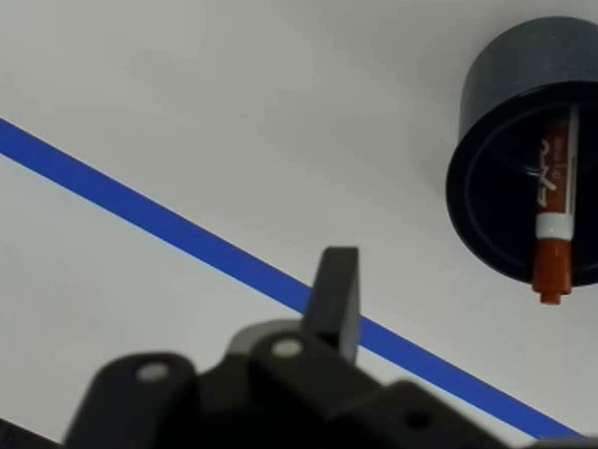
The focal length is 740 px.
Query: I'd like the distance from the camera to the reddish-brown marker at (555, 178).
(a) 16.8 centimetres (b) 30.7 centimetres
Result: (b)
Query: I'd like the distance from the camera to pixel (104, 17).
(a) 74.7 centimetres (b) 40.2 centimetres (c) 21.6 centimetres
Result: (b)
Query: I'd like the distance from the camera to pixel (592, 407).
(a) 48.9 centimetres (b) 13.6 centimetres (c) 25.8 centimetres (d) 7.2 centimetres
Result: (a)
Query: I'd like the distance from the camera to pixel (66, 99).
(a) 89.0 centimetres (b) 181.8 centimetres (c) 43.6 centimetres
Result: (c)
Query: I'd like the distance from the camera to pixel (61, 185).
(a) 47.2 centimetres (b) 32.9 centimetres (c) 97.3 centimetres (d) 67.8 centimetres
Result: (a)
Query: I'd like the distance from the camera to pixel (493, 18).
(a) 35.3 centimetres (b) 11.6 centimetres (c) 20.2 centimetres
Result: (a)
